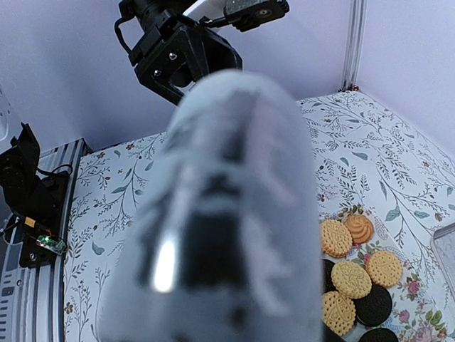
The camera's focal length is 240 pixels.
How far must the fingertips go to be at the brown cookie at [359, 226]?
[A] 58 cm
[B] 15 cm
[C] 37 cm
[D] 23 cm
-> D
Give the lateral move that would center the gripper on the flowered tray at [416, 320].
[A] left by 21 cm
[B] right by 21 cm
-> B
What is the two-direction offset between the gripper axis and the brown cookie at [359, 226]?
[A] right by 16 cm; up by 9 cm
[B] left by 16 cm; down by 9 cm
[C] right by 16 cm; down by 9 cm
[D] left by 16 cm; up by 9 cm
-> C
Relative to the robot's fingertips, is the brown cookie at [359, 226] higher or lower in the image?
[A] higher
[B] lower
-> A
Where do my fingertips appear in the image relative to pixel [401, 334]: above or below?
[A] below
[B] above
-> B
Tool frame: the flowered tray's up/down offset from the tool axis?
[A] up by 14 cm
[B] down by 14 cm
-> B
